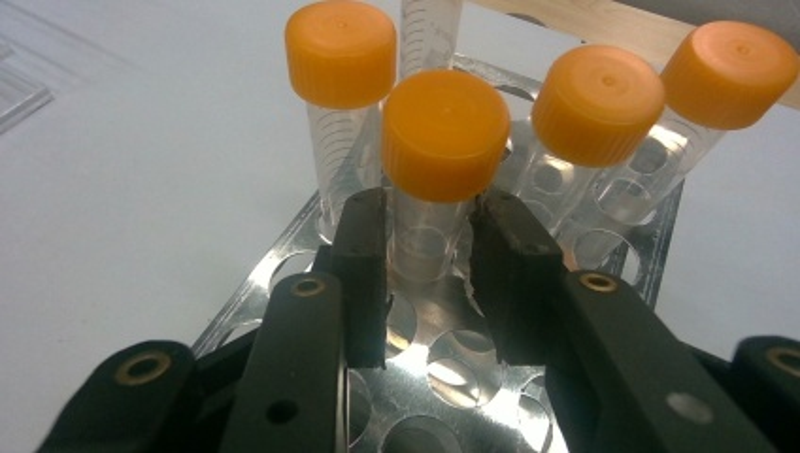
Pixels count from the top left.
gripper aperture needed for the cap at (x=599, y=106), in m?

About 0.019 metres across.

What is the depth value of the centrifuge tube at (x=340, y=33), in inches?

Approximately 2.9 inches.

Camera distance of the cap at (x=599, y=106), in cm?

The cap at (x=599, y=106) sits about 6.8 centimetres away.

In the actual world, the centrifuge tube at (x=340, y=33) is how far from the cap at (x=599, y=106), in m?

0.046 metres

